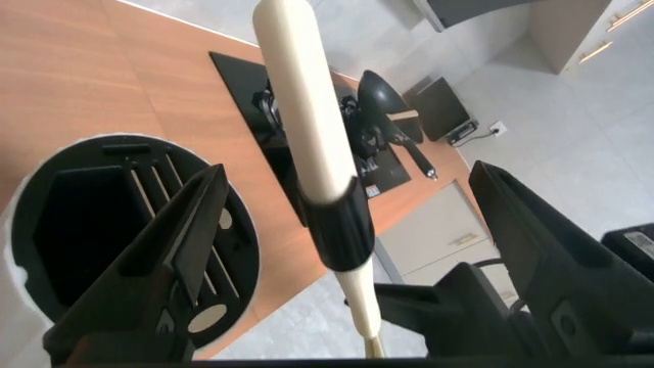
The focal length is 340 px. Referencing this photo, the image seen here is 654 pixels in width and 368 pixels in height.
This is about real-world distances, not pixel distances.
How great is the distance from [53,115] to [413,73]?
1.327 meters

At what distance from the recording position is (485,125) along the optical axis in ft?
5.681

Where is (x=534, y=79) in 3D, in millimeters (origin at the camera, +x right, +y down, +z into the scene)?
(1034, -540, 1618)

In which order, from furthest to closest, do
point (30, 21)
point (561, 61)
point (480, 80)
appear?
point (480, 80), point (561, 61), point (30, 21)

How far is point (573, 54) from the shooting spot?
127.1 centimetres

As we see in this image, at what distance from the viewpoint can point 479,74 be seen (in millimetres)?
1740

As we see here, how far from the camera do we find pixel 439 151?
1539 millimetres

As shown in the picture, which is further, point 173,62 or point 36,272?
point 173,62

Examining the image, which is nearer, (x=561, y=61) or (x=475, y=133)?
(x=561, y=61)

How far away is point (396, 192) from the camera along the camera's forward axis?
1001mm

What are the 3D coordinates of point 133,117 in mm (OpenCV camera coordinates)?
(-277, -104, 478)

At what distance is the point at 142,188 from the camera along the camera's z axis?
208 mm

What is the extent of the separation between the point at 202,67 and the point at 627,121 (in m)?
1.791

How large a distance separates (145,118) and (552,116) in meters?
1.773

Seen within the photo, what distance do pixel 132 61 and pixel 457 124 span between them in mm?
1335

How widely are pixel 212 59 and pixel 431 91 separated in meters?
1.190

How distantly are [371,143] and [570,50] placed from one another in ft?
3.236

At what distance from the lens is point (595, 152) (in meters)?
1.523

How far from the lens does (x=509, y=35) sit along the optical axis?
60.87 inches

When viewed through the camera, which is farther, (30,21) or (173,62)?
(173,62)

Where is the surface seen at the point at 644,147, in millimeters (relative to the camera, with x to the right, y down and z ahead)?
(1410, -182, 1446)

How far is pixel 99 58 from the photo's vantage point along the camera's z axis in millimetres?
480

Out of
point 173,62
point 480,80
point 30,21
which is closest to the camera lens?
point 30,21
